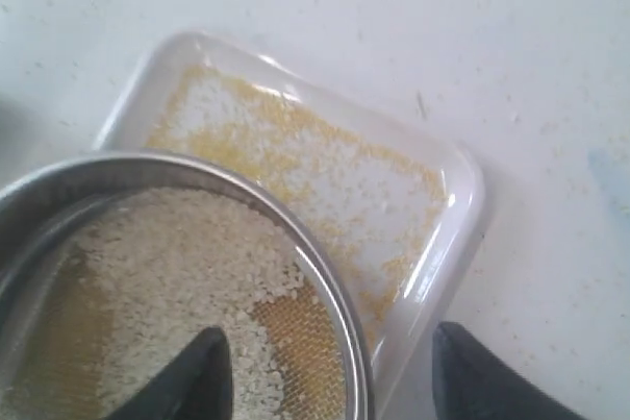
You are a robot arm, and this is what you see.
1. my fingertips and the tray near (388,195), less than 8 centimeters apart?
no
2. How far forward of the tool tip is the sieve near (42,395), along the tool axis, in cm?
11.0 centimeters
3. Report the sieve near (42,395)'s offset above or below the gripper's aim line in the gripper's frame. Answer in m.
0.092 meters down
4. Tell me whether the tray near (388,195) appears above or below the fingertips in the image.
above
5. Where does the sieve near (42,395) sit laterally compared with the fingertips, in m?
0.137 meters to the left
